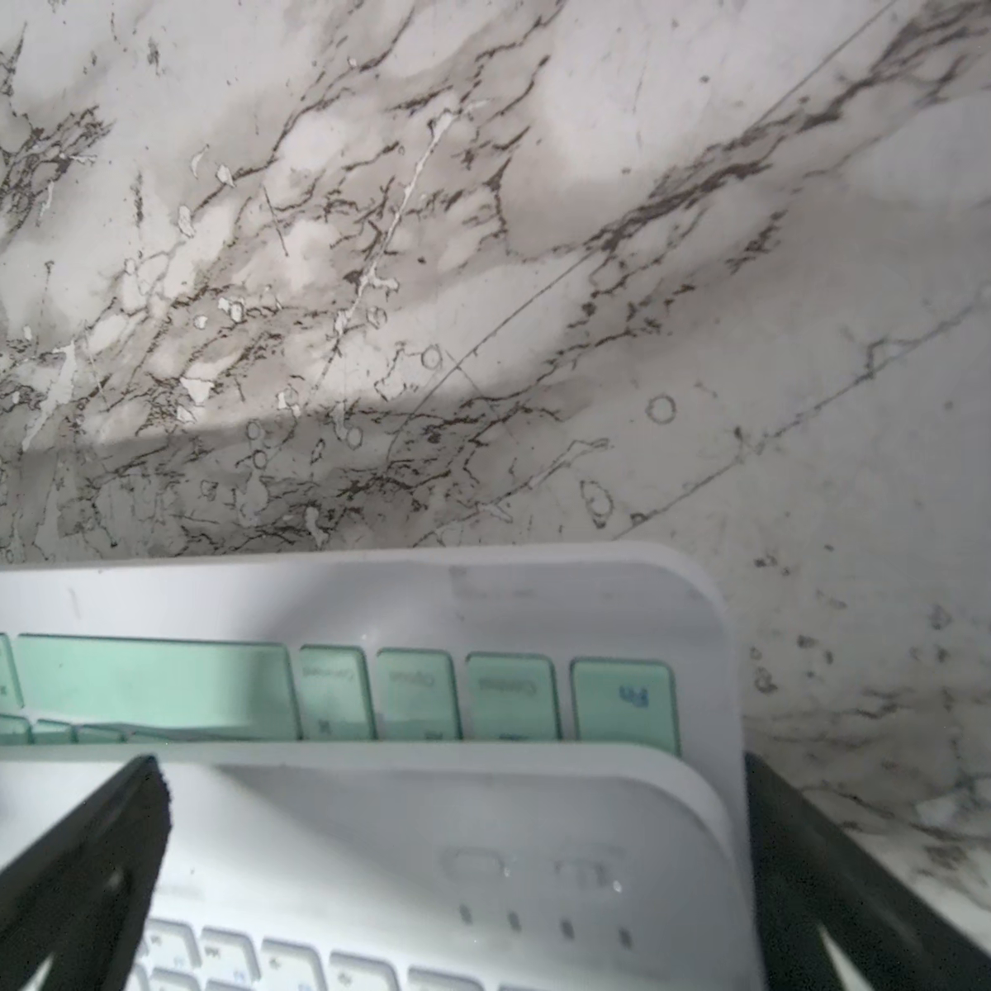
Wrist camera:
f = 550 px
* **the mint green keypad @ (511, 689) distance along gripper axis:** 0.013 meters.
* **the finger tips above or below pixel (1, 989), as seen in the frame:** Above.
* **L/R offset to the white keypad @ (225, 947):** Left by 0.044 meters.
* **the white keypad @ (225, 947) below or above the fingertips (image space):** Below.
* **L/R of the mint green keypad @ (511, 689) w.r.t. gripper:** Right.
